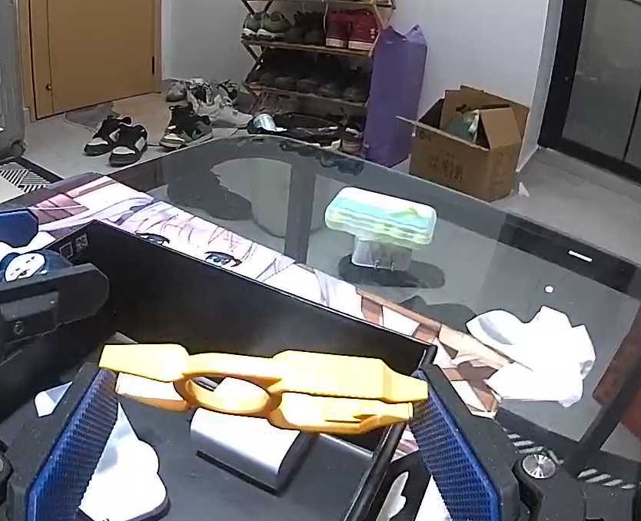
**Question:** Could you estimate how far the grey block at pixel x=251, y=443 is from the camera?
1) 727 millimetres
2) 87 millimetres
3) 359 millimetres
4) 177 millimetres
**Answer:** 4

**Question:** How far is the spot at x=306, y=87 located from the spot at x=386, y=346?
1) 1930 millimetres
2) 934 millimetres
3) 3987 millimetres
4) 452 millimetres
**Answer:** 1

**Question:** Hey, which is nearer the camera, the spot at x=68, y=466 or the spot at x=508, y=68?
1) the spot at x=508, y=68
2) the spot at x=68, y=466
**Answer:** 2

